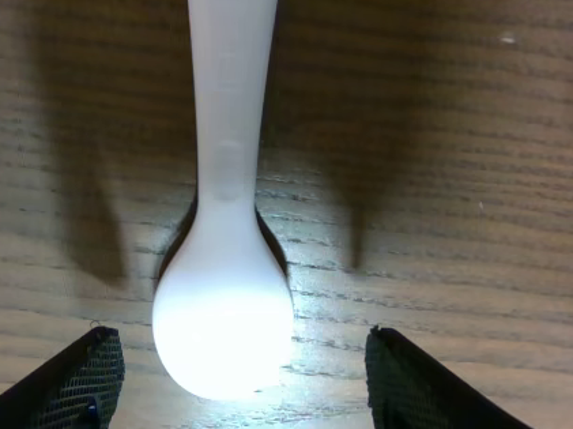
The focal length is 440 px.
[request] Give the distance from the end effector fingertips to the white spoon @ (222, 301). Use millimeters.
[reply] Approximately 11 millimeters
